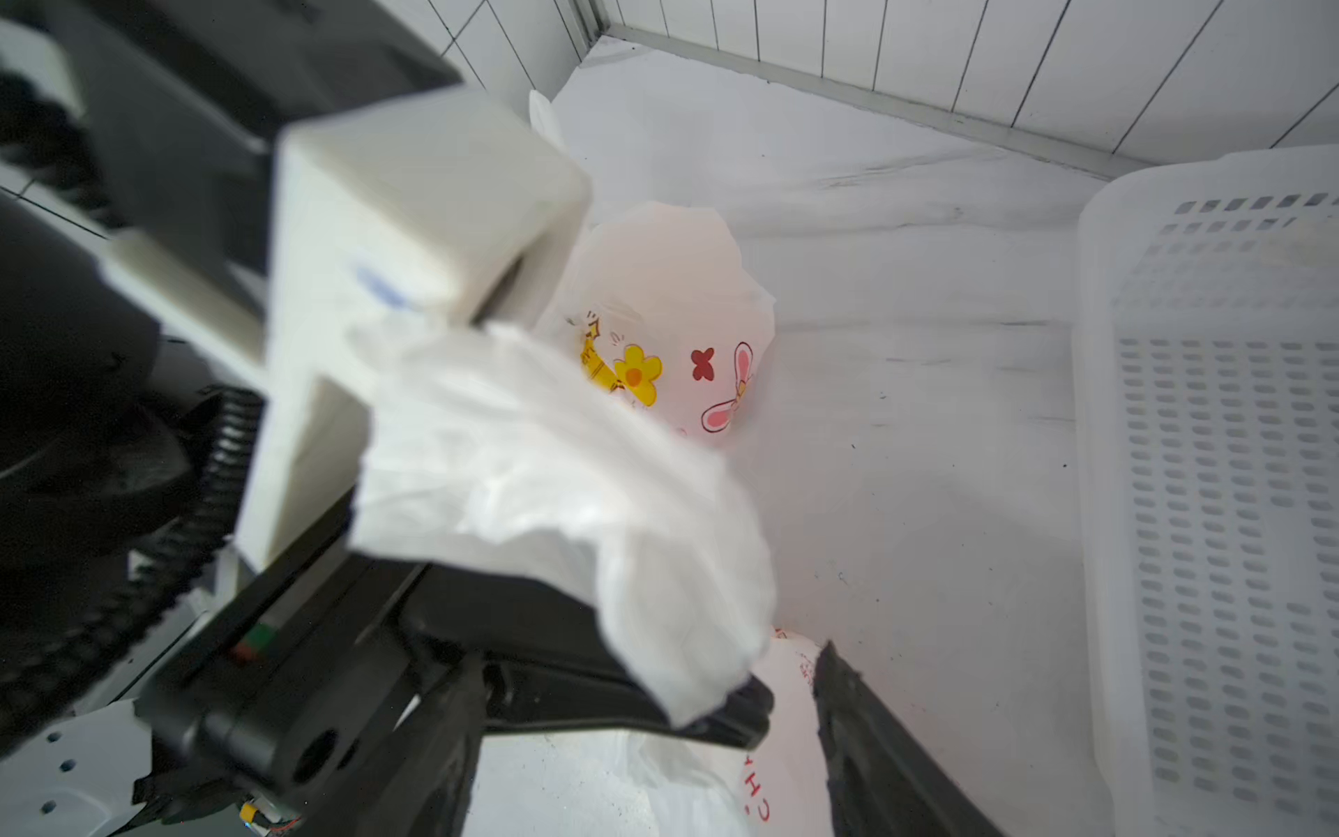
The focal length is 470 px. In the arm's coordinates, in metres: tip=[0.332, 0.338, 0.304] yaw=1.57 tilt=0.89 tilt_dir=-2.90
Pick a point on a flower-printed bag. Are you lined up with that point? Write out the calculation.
Flower-printed bag: pixel (674, 347)
Going straight down, the gripper lands at: (763, 641)
Offset right in the picture ≈ -0.035 m
Offset up in the picture ≈ 0.170 m
Picture right, in the arm's axes = (cos(yaw), sin(yaw)) = (cos(1.57), sin(1.57)) = (0.001, 1.000)
Picture up, in the arm's axes = (-sin(yaw), cos(yaw)) = (-1.000, 0.001)
Move = offset right × picture right + offset up × picture up = -0.035 × (0.001, 1.000) + 0.170 × (-1.000, 0.001) = (-0.170, -0.035) m
Goal = tip + move = (0.332, 0.338) + (-0.170, -0.035) = (0.162, 0.303) m
Length of the move = √((-0.170)² + (-0.035)²) = 0.174 m
Lined up (within 0.02 m)? 0.174 ≥ 0.02, so no
